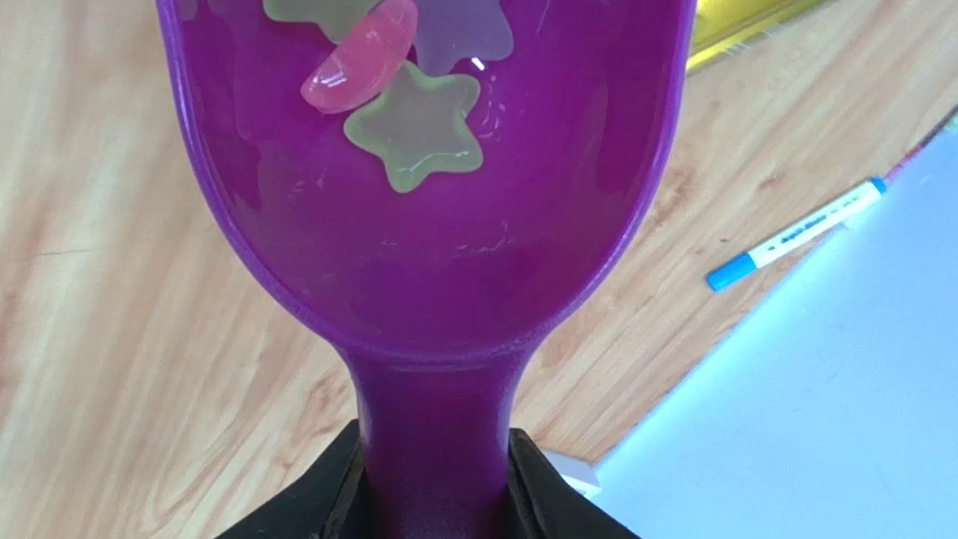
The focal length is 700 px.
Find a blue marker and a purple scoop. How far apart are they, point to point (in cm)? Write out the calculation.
Blue marker: pixel (868, 190), depth ≈ 44.1 cm
Purple scoop: pixel (435, 274), depth ≈ 9.3 cm
Gap in the image plane ≈ 28.8 cm
Depth gap = 44.1 - 9.3 = 34.8 cm
Straight-line distance = √(gap in the image plane² + depth gap²) = √(28.8² + 34.8²) = 45.2 cm
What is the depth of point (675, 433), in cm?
56.8
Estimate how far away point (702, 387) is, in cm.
55.0
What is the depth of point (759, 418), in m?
0.521
